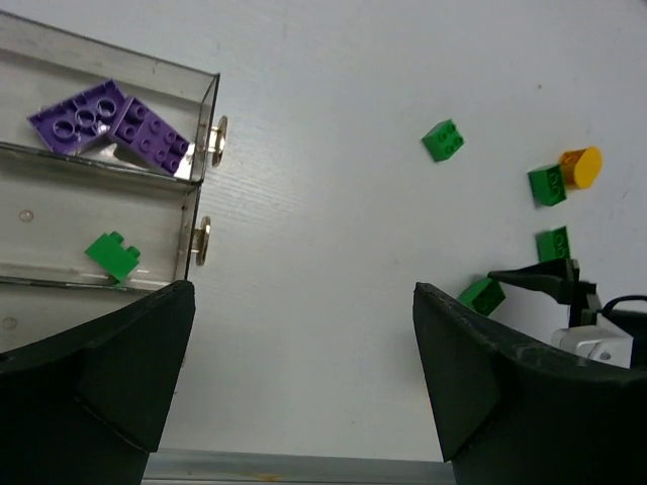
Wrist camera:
- What's the camera's distance to the green brick located at (547, 179) in mm? No need to be exact. Just the number.
= 485
- From this vantage point, how far off is the green lego located at (443, 140) in mm? No need to be exact. Just the number.
= 418
- Determine the physical width of the green brick located at (547, 179). Report lengths in mm. No need to be exact. Just the number.
= 41
- Estimate depth: the purple lego located at (137, 130). Report lengths in mm. No need to be exact. Just the number.
= 279
